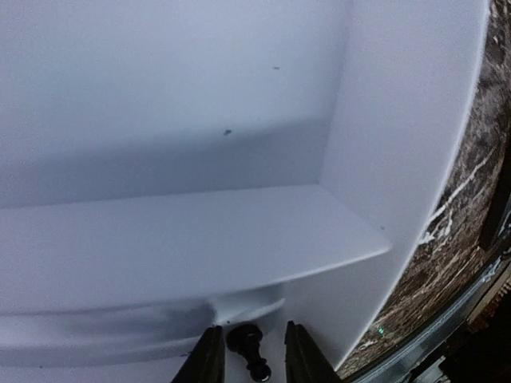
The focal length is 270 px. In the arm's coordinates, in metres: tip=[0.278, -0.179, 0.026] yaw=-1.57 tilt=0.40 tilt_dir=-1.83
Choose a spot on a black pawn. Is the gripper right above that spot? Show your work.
Black pawn: at (243, 339)
Going straight down, the gripper lands at: (245, 317)
Offset right in the picture ≈ -0.004 m
Offset up in the picture ≈ -0.005 m
Picture right, in the arm's axes = (cos(yaw), sin(yaw)) = (cos(-1.57), sin(-1.57)) = (0.001, -1.000)
Picture up, in the arm's axes = (-sin(yaw), cos(yaw)) = (1.000, 0.001)
Move = offset right × picture right + offset up × picture up = -0.004 × (0.001, -1.000) + (-0.005) × (1.000, 0.001) = (-0.005, 0.004) m
New position = tip + move = (0.278, -0.179) + (-0.005, 0.004) = (0.273, -0.175) m
Length of the move = √((-0.005)² + 0.004²) = 0.006 m
Lined up (within 0.02 m)? 0.006 < 0.02, so yes
